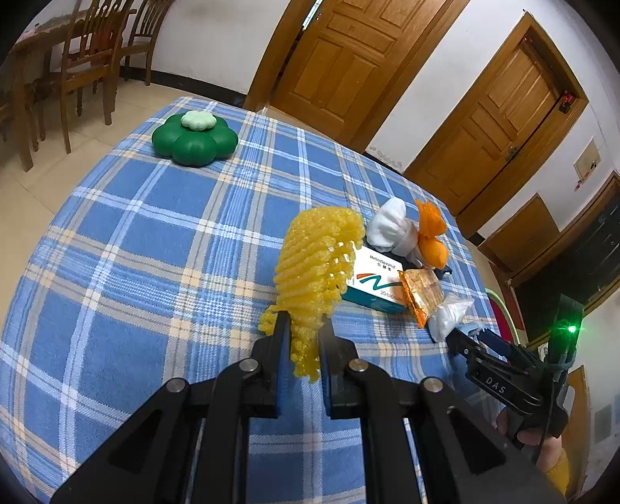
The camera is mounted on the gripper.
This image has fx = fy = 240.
Say which is nearer to the lens: the surface at <468, 187> or the surface at <308, 327>.
Answer: surface at <308, 327>
Please tell me the depth of the surface at <405, 147> as seen from the camera. Give it in cm. Number only.
Answer: 158
Distance from the surface at <405, 147> to the surface at <308, 327> in cm? Number only.
Answer: 183
